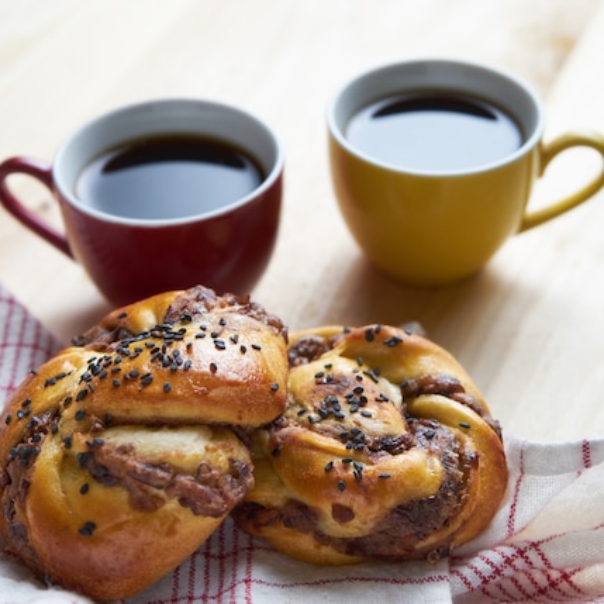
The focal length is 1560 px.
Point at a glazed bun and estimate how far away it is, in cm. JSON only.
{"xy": [135, 439], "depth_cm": 46.5}
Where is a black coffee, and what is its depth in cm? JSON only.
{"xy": [168, 178], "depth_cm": 58.1}
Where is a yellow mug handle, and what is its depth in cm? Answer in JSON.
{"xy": [580, 193], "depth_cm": 59.1}
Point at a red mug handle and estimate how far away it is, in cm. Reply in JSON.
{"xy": [20, 207], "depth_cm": 59.0}
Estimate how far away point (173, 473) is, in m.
0.461
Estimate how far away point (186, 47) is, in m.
0.726
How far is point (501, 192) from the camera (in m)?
0.562
